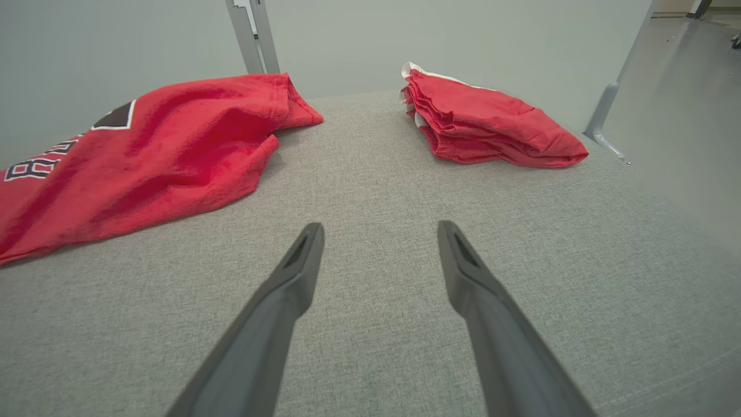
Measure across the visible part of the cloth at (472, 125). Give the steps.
True size ≈ 20.4 cm
Endpoints: (406, 104), (580, 160)
Size in pixels = √((580 − 406)² + (160 − 104)²) = 183 px
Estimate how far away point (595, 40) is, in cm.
78.0
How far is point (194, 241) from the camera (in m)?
0.231
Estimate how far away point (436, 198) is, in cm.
26.3
